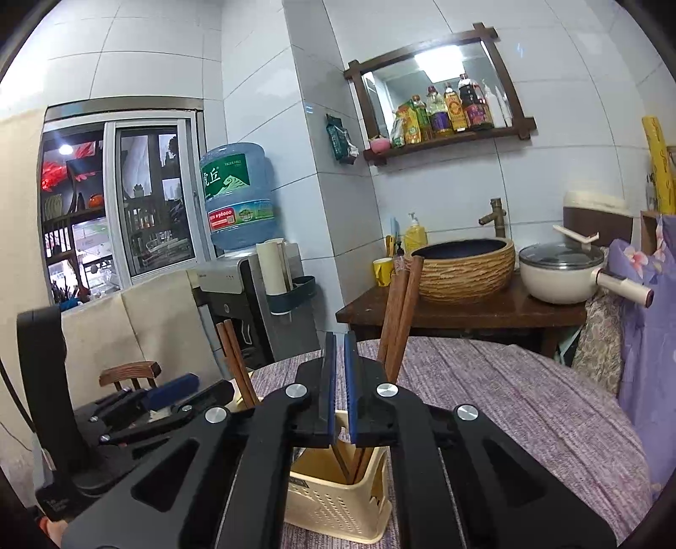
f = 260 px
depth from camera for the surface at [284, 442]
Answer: It's about 5.7 cm away.
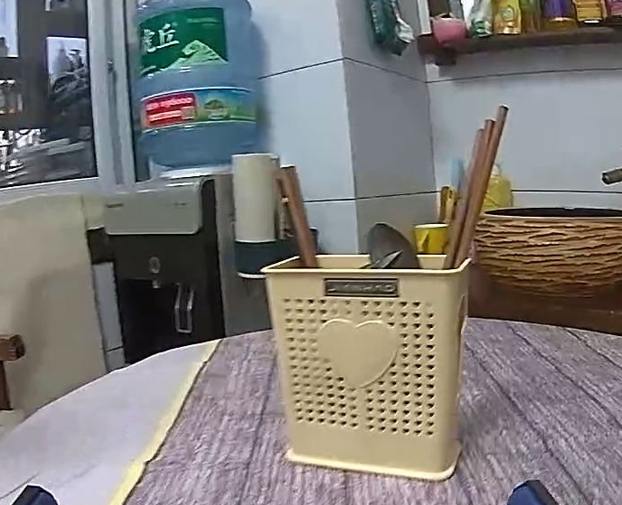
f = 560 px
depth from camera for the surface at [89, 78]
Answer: It's about 121.7 cm away.
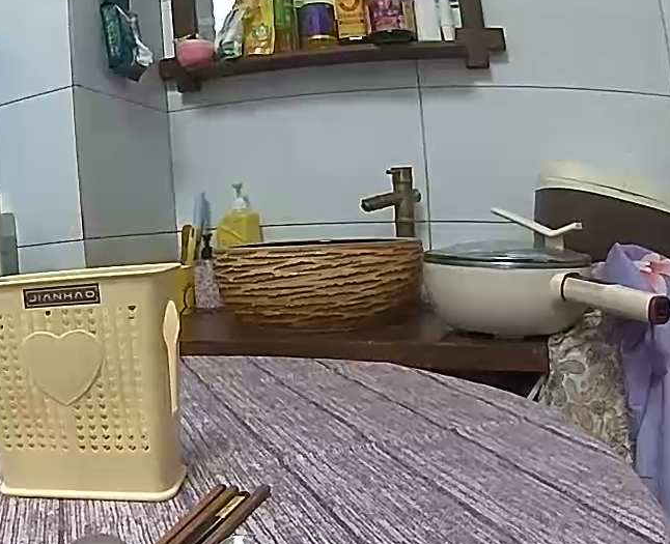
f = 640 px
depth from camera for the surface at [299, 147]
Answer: It's about 142.4 cm away.
